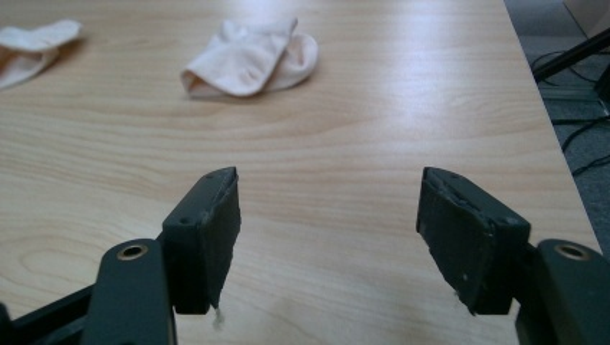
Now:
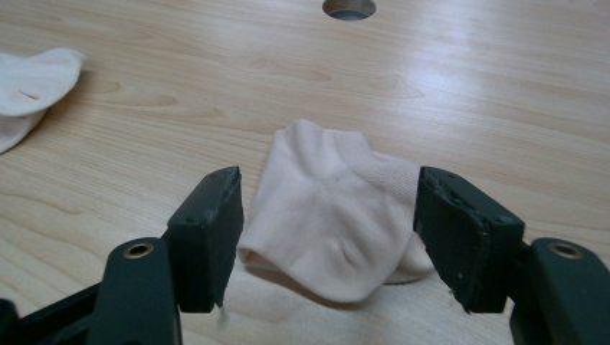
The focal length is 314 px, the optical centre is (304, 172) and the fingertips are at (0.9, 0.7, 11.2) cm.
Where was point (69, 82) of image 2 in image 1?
[72, 33]
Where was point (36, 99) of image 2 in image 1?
[49, 43]
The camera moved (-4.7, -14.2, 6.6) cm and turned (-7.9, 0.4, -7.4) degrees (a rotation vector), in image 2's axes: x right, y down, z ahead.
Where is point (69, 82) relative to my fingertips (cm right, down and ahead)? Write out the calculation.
Match in image 1: (72, 33)
Lens distortion: small
Without the rotation = (72, 33) rotated by (7.9, -0.4, 7.4) degrees = (74, -56)
Shift in y = -56 - 82 = -138 px
Pixels from centre = -56 - 172 = -228 px
Depth = (focal length * move down - pixels from centre * move ahead) / shift = (314 * (-14.2) - (-228) * 6.6) / (-138) = (-4458.8 - (-1504.8)) / (-138) = -2954 / (-138) = 21.4 cm
Right of the camera ≈ -16.2 cm
Down from the camera ≈ -6.2 cm
Offset = (right, down, depth) - fingertips = (-16.2, -6.2, 21.4) - (0.9, 0.7, 11.2) = (-17.1, -6.9, 10.2) cm
Between the fingers? no
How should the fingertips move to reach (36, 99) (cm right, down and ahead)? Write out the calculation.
Match in image 1: (49, 43)
Lens distortion: small
Without the rotation = (49, 43) rotated by (7.9, -0.4, 7.4) degrees = (48, -48)
Shift in y = -48 - 99 = -147 px
Pixels from centre = -48 - 172 = -220 px
Depth = (focal length * move down - pixels from centre * move ahead) / shift = (314 * (-14.2) - (-220) * 6.6) / (-147) = (-4458.8 - (-1452)) / (-147) = -3006.8 / (-147) = 20.5 cm
Right of the camera ≈ -17.7 cm
Down from the camera ≈ -4.8 cm
Offset = (right, down, depth) - fingertips = (-17.7, -4.8, 20.5) - (0.9, 0.7, 11.2) = (-18.6, -5.5, 9.3) cm
Between the fingers? no
